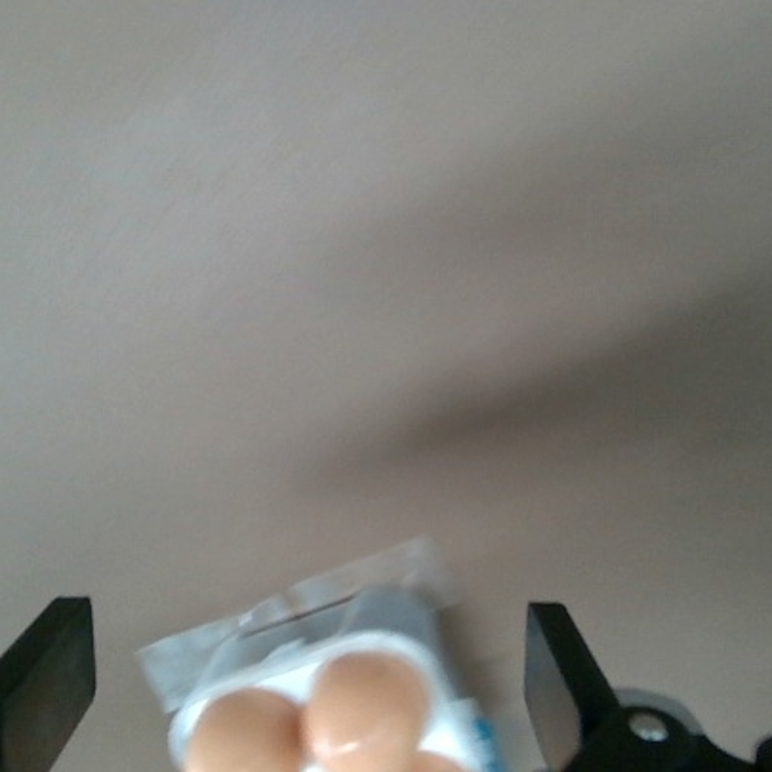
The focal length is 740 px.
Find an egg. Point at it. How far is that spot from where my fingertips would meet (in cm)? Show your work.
Where the fingertips would meet: pixel (316, 618), depth ~ 16.4 cm
Egg: pixel (366, 708), depth ~ 24.2 cm
Forward = object depth - fingertip depth = 24.2 - 16.4 = 7.8 cm
Right of the fingertips ~ 1.1 cm
Down from the fingertips ~ 5.8 cm
Straight-line distance = sqrt(forward**2 + right**2 + down**2) = sqrt(7.8**2 + 1.1**2 + 5.8**2) = 9.8 cm
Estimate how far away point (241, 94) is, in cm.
24.2
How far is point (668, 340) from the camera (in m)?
0.25
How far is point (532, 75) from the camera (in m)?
0.23
